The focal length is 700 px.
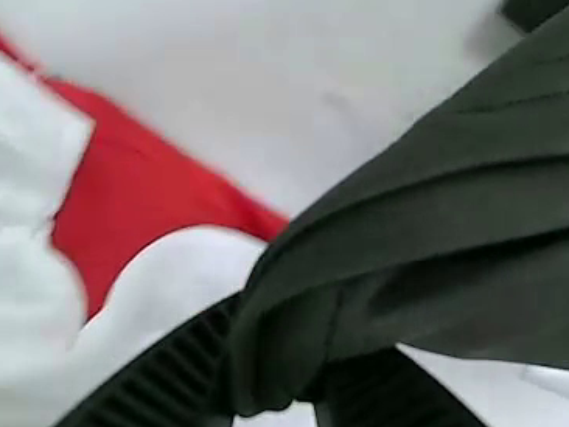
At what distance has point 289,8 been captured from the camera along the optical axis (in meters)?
0.23

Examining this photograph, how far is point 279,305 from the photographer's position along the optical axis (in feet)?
0.40

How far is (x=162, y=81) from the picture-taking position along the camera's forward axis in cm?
24.1

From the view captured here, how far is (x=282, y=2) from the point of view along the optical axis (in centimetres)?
22.9

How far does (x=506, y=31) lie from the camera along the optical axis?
0.705 ft

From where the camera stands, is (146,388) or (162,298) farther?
(162,298)

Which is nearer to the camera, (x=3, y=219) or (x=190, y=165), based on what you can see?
(x=3, y=219)

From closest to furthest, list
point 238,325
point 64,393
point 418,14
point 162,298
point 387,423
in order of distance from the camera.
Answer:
point 387,423 < point 238,325 < point 64,393 < point 162,298 < point 418,14

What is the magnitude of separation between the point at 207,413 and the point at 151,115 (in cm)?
15.8

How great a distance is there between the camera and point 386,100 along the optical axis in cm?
22.6

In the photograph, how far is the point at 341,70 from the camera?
227 millimetres

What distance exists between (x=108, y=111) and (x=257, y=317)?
0.12 metres

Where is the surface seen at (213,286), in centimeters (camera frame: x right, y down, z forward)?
(-2.0, 2.1, 20.1)

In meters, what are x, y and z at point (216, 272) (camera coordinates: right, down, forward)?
(-0.020, 0.017, 0.204)

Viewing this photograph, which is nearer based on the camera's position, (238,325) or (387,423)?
(387,423)

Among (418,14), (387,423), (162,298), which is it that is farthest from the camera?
(418,14)

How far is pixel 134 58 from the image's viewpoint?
0.24 metres

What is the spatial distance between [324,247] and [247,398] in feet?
0.09

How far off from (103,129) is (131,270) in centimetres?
4.8

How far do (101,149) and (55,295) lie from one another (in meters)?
0.05

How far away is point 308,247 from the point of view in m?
0.12

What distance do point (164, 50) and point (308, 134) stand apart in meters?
0.06

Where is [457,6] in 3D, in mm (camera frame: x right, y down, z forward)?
(54, -65, 217)
